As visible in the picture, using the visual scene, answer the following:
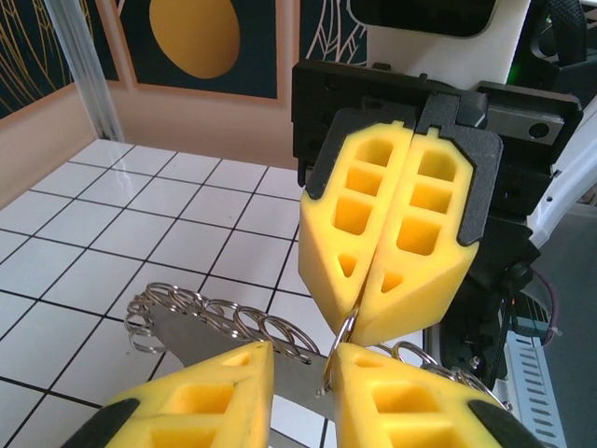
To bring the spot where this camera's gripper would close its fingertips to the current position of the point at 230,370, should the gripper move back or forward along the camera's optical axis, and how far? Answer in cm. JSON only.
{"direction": "back", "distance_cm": 1.8}

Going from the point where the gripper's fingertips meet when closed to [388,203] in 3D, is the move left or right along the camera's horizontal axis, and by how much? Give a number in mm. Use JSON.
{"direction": "right", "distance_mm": 25}

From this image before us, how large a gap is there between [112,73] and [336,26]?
1.589 feet

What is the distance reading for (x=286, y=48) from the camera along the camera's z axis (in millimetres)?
656

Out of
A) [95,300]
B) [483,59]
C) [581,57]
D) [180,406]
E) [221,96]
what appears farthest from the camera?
[221,96]

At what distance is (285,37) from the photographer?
0.65 m

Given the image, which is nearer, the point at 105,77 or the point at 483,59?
the point at 483,59

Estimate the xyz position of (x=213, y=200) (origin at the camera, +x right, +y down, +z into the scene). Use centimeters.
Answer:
(-14.8, -4.6, 65.3)

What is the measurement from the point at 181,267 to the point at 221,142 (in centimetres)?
36.4

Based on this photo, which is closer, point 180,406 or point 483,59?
point 180,406

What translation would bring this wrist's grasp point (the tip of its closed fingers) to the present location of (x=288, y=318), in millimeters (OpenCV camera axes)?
(-12, 85, 381)

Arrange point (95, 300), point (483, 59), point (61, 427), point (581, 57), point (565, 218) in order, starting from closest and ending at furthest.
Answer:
point (483, 59) < point (581, 57) < point (61, 427) < point (95, 300) < point (565, 218)

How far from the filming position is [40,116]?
0.70m

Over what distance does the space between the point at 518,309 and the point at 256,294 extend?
1.157 feet

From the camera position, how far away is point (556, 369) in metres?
0.43

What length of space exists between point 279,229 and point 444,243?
508 millimetres

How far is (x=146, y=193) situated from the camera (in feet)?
2.18

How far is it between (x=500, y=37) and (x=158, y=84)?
2.544ft

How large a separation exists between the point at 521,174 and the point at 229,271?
1.456ft

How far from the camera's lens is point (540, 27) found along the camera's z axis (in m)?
0.20

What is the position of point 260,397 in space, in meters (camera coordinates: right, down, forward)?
(-0.006, 0.031, 0.066)

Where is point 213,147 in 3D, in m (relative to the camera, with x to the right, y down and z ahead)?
(-0.185, -0.175, 0.818)

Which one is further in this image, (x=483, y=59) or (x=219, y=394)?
(x=483, y=59)

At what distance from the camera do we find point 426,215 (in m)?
0.10

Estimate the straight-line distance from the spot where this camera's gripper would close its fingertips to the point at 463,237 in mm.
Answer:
53

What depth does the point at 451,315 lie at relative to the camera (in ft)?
1.52

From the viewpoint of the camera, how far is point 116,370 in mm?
418
